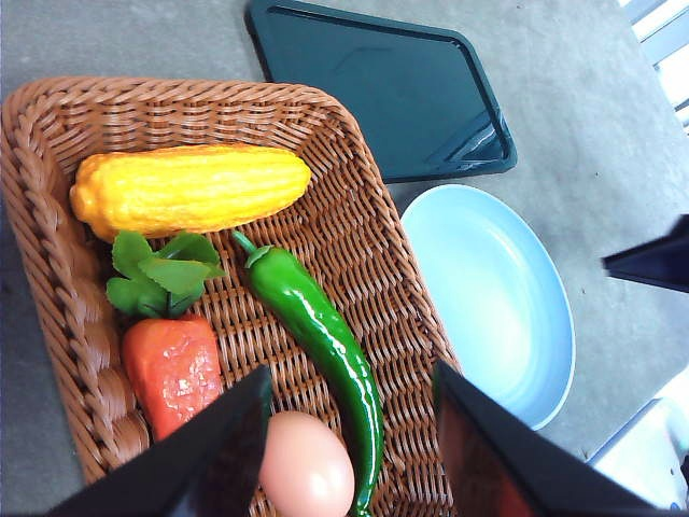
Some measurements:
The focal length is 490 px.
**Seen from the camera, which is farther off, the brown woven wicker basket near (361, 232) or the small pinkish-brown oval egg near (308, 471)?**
brown woven wicker basket

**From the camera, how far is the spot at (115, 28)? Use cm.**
31.9

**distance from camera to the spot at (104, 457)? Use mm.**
181

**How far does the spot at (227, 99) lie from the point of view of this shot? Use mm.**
272

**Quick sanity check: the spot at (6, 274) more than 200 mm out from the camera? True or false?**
True

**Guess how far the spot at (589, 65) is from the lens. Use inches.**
28.9

